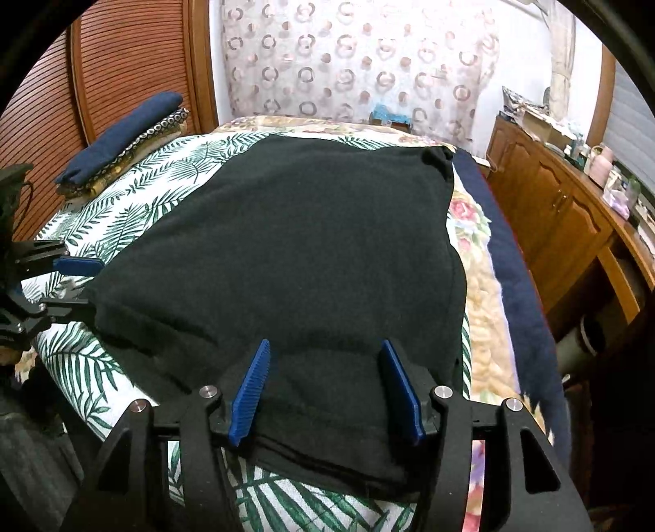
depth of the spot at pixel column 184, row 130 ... 17.2 inches.
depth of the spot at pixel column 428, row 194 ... 8.1 inches.
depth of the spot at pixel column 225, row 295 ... 5.5 inches.
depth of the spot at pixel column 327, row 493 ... 3.6 inches.
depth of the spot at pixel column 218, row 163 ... 12.0 inches.
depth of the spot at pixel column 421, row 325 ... 5.0 inches.
